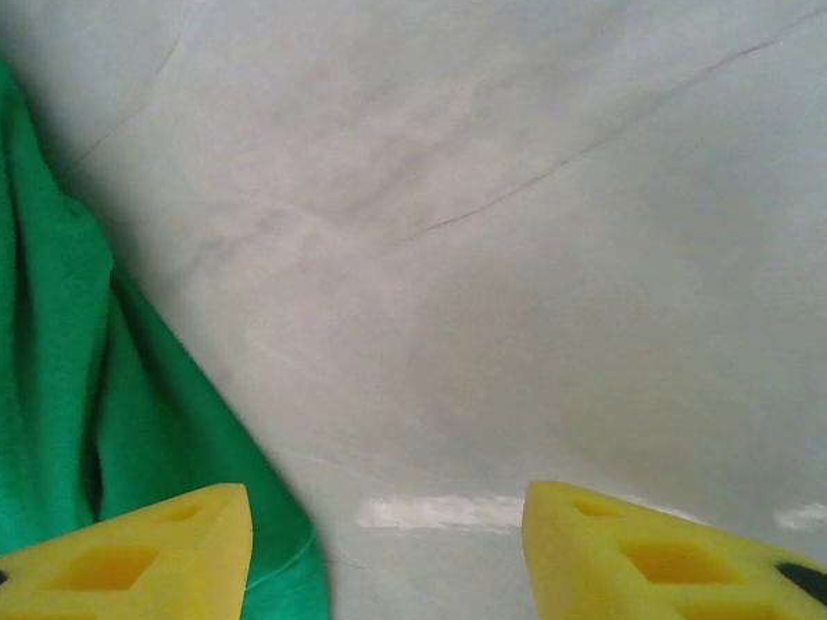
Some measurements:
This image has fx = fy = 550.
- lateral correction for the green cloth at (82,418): Left
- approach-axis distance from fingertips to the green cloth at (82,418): 0.03 metres
